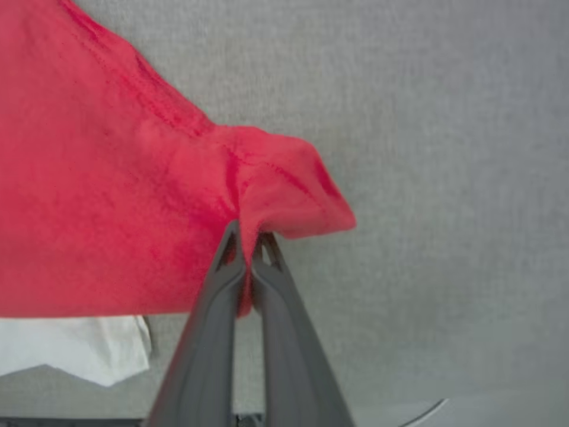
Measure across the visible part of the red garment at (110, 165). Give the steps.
Actual size ≈ 15.2 cm
Edges: (110, 32), (110, 314)
Apparent size = 314 - 32 = 282 px
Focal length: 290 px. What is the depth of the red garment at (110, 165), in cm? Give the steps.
Depth = focal length × actual size / apparent size = 290 × 15.2 / 282 = 15.6 cm
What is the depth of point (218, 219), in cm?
15.4
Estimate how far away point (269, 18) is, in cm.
15.2
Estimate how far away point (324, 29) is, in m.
0.15
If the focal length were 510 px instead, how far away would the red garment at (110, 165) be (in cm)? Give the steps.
Depth = focal length × actual size / apparent size = 510 × 15.2 / 282 = 27.5 cm
